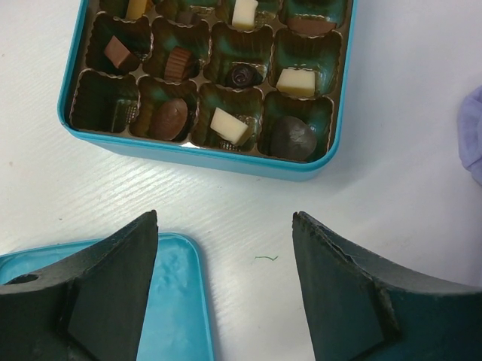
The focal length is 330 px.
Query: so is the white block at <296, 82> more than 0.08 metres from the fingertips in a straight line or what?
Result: yes
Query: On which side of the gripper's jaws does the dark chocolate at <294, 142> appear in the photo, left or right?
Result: right
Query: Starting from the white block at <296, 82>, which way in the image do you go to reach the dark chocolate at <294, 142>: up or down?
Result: down
